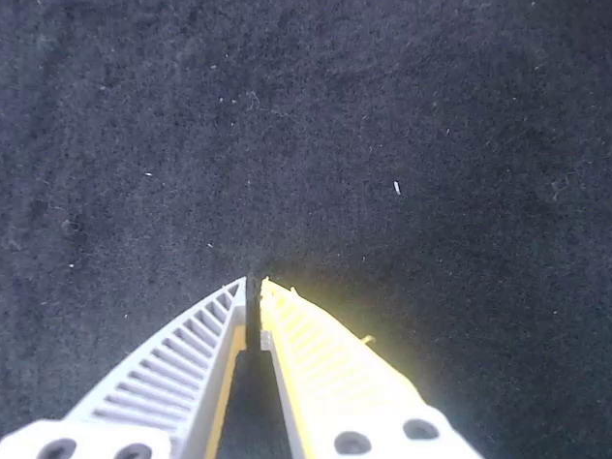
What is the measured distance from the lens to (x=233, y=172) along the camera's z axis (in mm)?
139

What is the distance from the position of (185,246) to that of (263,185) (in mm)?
31

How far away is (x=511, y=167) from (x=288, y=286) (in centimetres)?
8.0

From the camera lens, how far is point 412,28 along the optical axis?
0.143 m

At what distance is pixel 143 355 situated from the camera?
3.58 inches

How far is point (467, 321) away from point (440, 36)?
91 millimetres

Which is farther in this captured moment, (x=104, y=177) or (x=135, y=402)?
(x=104, y=177)

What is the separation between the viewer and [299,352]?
97 mm

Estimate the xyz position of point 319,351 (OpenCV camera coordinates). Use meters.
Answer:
(0.003, 0.027, 0.097)

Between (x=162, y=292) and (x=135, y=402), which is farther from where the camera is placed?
(x=162, y=292)

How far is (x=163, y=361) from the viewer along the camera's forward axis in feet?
0.303

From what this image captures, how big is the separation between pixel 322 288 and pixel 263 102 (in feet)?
0.204

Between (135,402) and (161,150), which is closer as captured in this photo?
(135,402)

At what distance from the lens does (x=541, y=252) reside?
5.55 inches

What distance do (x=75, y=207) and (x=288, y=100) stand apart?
75mm

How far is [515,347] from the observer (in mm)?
139

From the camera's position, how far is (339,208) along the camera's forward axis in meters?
0.139

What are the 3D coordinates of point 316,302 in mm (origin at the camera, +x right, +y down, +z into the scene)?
(3, 23, 137)

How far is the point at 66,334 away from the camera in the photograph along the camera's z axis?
135 mm

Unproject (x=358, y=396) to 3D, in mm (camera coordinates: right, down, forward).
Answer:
(10, 31, 83)

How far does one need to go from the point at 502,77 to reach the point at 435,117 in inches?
1.00
